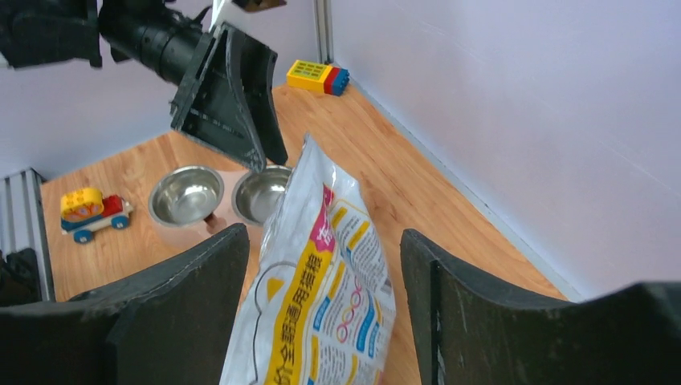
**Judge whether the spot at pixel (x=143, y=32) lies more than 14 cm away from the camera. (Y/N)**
Y

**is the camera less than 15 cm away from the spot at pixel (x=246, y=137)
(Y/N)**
N

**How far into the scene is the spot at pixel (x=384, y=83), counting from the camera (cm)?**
roughly 76.8 cm

